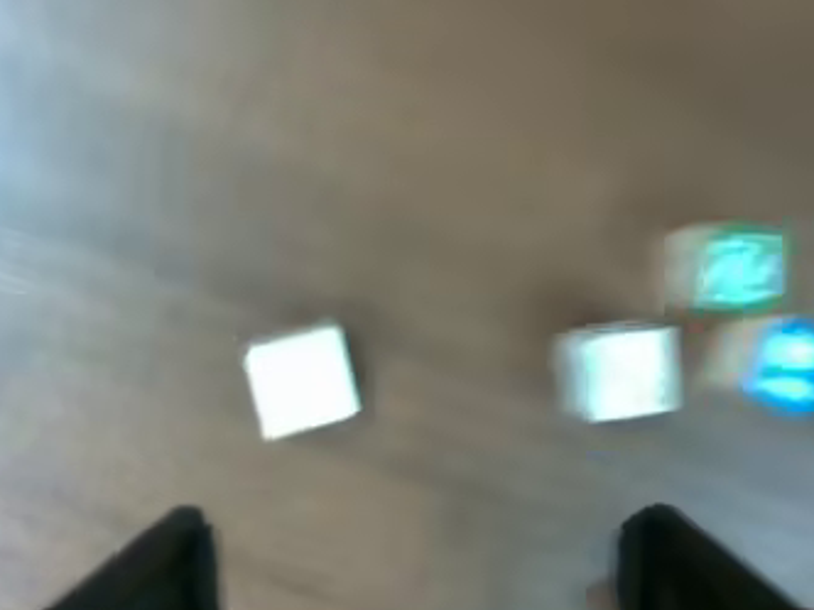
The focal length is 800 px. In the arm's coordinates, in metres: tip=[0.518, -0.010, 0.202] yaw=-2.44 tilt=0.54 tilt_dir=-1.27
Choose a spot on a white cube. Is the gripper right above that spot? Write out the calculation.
White cube: at (302, 380)
Spot straight below the gripper: (304, 381)
Error right in the picture: about -0.001 m
Error up in the picture: about 0.000 m
Picture right, in the arm's axes = (cos(yaw), sin(yaw)) = (cos(-2.44), sin(-2.44)) = (-0.764, -0.645)
Picture up, in the arm's axes = (-sin(yaw), cos(yaw)) = (0.645, -0.764)
Move = error right * picture right + error up * picture up = -0.001 * (-0.764, -0.645) + 0.000 * (0.645, -0.764) = (0.001, 0.001) m
Goal = tip + move = (0.518, -0.010) + (0.001, 0.001) = (0.519, -0.009) m
Distance to move = sqrt(0.001^2 + 0.001^2) = 0.001 m
Lined up (within 0.02 m)? 0.001 < 0.02, so yes
